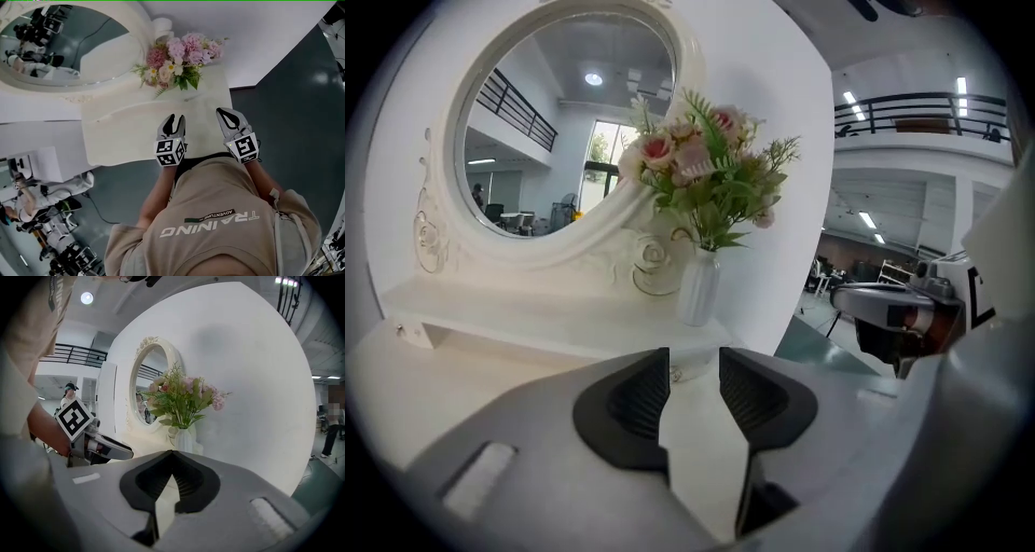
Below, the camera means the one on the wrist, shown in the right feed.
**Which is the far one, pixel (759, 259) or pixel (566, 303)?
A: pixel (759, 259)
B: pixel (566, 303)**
A

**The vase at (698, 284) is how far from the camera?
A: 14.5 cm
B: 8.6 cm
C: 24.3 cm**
C

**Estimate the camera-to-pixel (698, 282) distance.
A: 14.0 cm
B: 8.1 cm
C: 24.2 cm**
C

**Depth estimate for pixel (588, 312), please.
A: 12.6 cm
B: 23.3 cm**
B

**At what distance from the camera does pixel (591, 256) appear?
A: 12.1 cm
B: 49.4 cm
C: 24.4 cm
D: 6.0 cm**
C

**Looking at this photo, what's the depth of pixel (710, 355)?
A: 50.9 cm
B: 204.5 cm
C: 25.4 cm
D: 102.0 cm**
C

